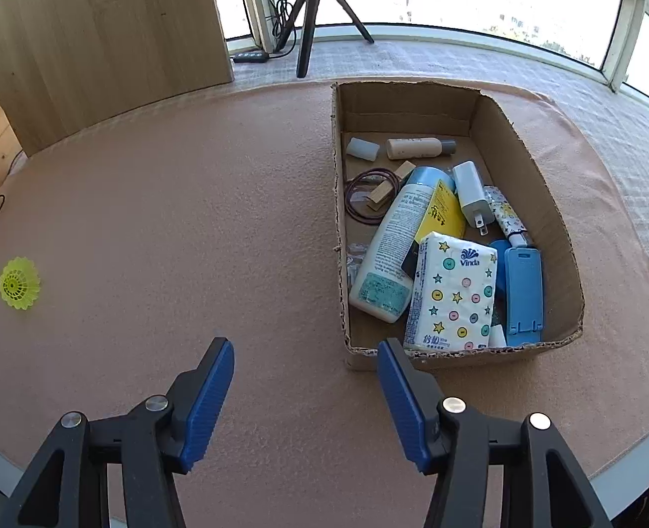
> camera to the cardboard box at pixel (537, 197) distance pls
~20.6 centimetres
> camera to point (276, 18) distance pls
~39.5 centimetres
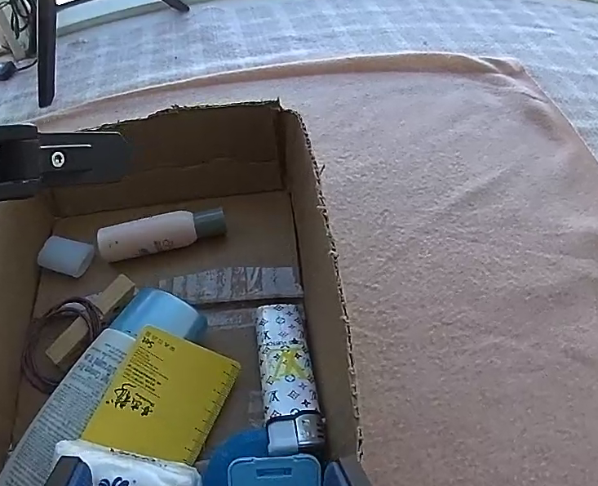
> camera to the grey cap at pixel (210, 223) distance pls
~26.8 centimetres
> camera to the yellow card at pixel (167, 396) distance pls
~20.6 centimetres
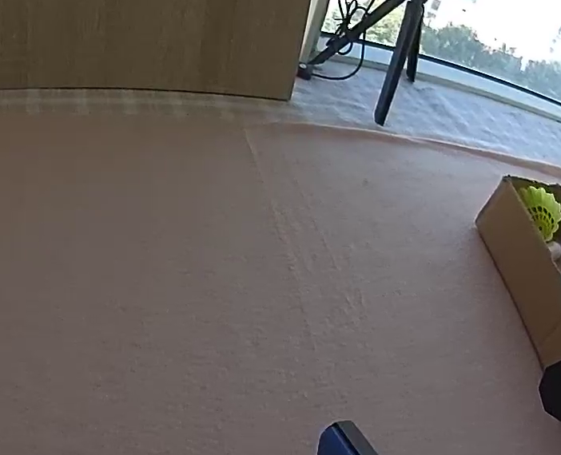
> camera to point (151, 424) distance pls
~24.8 centimetres
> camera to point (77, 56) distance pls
~43.5 centimetres
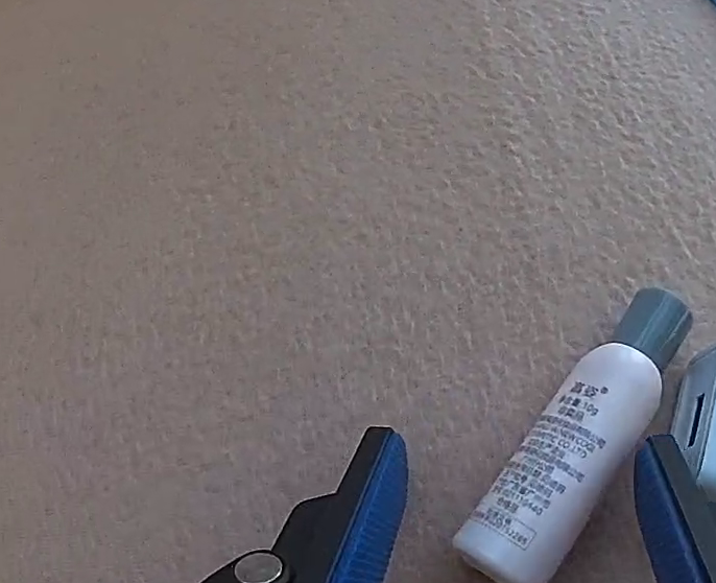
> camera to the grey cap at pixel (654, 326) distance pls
~12.7 centimetres
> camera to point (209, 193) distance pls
~15.8 centimetres
